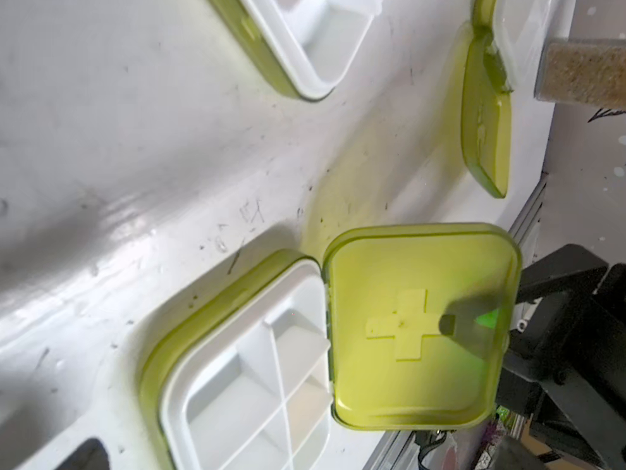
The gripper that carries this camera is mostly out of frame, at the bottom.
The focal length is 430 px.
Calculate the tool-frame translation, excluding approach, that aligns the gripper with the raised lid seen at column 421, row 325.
47 mm right, 20 mm down
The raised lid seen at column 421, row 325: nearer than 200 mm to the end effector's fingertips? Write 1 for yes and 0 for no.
1
